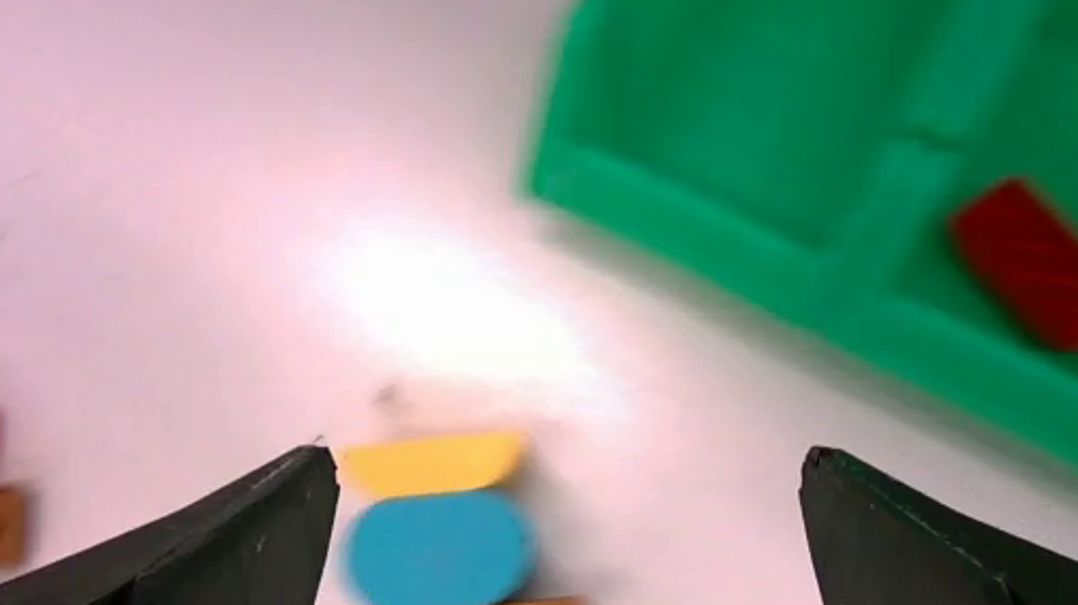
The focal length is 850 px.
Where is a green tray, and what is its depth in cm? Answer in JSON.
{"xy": [839, 35], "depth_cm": 34.9}
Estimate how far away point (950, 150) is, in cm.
25.2
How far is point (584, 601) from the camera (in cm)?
30.1
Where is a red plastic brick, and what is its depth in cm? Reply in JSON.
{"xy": [1053, 285], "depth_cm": 29.4}
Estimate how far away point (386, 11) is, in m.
0.371
